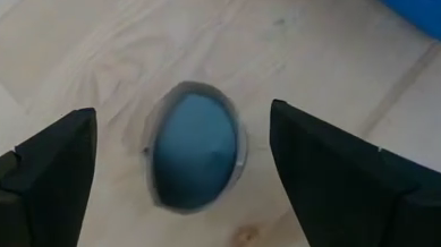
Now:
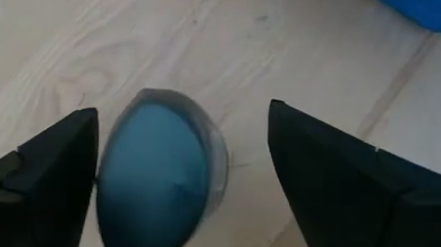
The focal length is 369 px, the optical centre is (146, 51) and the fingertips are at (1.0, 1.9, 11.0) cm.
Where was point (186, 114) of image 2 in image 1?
[218, 102]
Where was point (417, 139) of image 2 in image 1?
[415, 137]
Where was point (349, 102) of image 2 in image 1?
[355, 100]
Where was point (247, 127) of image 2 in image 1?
[261, 118]
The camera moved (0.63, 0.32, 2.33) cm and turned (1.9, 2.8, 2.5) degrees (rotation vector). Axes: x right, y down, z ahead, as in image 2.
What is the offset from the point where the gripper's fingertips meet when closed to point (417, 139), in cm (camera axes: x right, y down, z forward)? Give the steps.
In image 1: (415, 137)
Lens distortion: small
Corrected for the turn = (415, 137) rotated by (-1.9, -2.8, -2.5) degrees = (394, 136)
Shift in x = 394 - 417 = -23 px
Pixels from centre = 394 - 146 = 248 px
Depth = (focal length * move right - pixels from centre * move ahead) / shift = (369 * 0.63 - 248 * 2.33) / (-23) = (232.47 - 577.84) / (-23) = -345.37 / (-23) = 15.0 cm
Right of the camera: about 11.2 cm
Down from the camera: about 3.7 cm
Offset = (right, down, depth) - fingertips = (11.2, 3.7, 15.0) - (1.0, 1.9, 11.0) = (10.2, 1.8, 4.0) cm
Is that point where the fingertips would close? no
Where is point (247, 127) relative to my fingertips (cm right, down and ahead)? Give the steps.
In image 1: (261, 118)
Lens distortion: small
Corrected for the turn = (261, 118) rotated by (-1.9, -2.8, -2.5) degrees = (245, 125)
Shift in x = 245 - 247 = -2 px, too small to triangulate
Estimated depth: about 16.6 cm
Right of the camera = (x - centre x) * depth / focal length = (247 - 146) * 16.6 / 369 = 4.5 cm
Down from the camera = (y - centre y) * depth / focal length = (127 - 51) * 16.6 / 369 = 3.4 cm
Offset = (right, down, depth) - fingertips = (4.5, 3.4, 16.6) - (1.0, 1.9, 11.0) = (3.5, 1.5, 5.6) cm
Is that point where the fingertips would close? no
